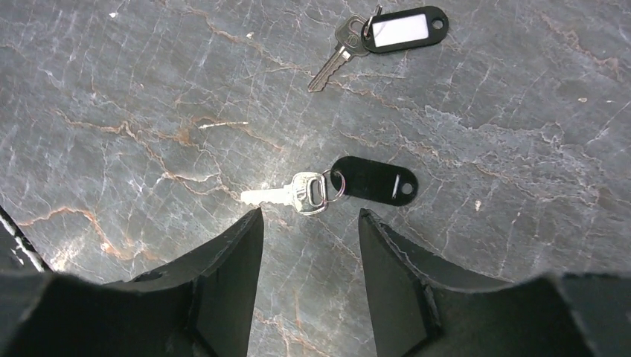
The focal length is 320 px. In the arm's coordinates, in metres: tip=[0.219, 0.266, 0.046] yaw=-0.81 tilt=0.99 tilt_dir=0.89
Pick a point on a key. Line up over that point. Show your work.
Key: pixel (295, 195)
Where the gripper would land: (323, 214)
Error right in the image ≈ -0.017 m
Error up in the image ≈ 0.012 m
Image right, in the arm's axes = (cos(yaw), sin(yaw)) = (cos(-0.81), sin(-0.81)) = (0.689, -0.724)
Image up, in the arm's axes = (-sin(yaw), cos(yaw)) = (0.724, 0.689)
Move = error right × image right + error up × image up = -0.017 × (0.689, -0.724) + 0.012 × (0.724, 0.689) = (-0.003, 0.021) m
Target = tip + move = (0.219, 0.266) + (-0.003, 0.021) = (0.216, 0.287) m
Length of the move = √((-0.003)² + 0.021²) = 0.021 m
Lined up already (within 0.02 m)? 0.021 ≥ 0.02, so no
